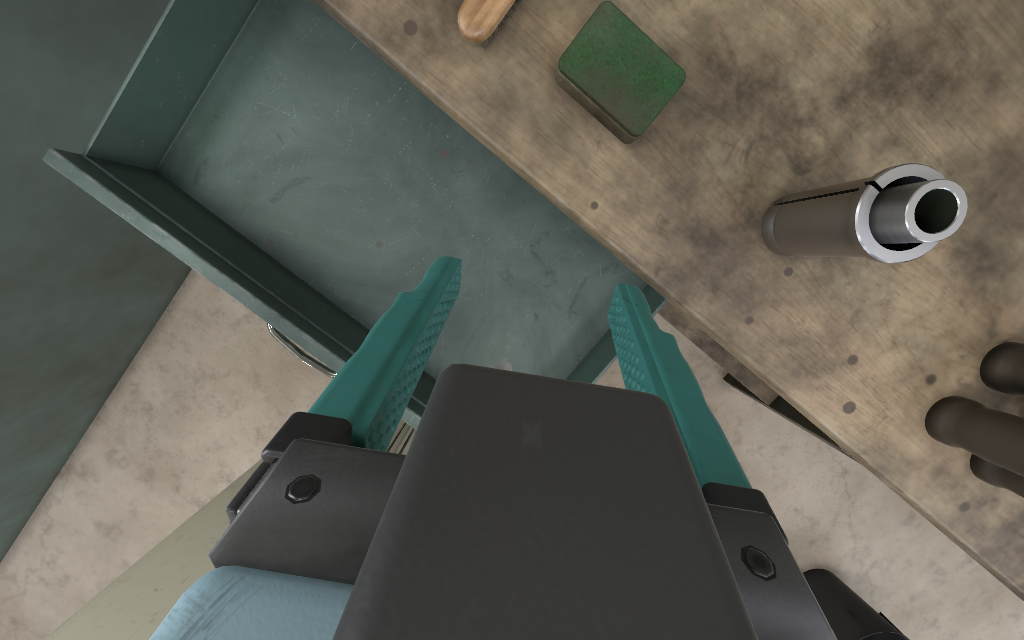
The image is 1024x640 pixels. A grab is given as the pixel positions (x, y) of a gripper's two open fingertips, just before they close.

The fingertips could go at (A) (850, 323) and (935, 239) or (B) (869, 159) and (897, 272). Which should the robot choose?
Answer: B

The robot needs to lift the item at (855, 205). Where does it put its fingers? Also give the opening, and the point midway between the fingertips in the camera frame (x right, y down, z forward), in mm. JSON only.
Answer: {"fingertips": [[881, 270], [889, 158]], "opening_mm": 79, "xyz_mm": [270, -75, 274]}

